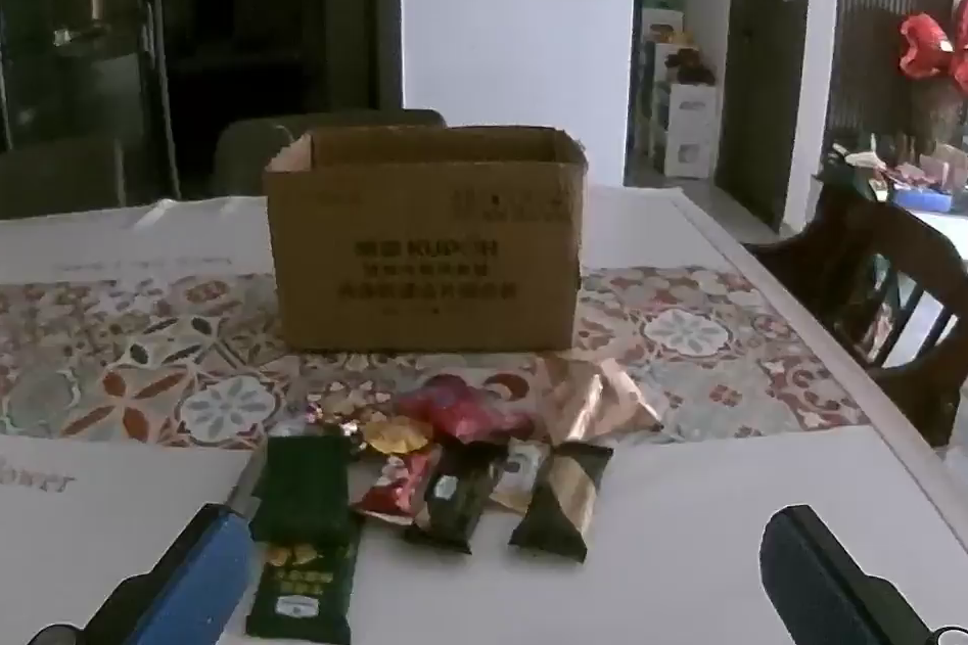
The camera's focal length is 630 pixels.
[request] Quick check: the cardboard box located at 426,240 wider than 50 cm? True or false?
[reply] False.
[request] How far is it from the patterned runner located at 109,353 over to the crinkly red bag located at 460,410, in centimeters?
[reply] Roughly 33.9 cm in a straight line.
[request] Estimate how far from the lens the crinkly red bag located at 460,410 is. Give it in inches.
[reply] 15.3 in.
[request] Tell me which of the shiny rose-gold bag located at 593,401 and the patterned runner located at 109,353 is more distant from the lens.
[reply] The patterned runner, it's more distant.
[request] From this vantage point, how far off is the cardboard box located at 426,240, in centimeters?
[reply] Approximately 44.3 cm.
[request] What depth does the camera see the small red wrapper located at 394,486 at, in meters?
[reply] Estimated at 0.336 m.
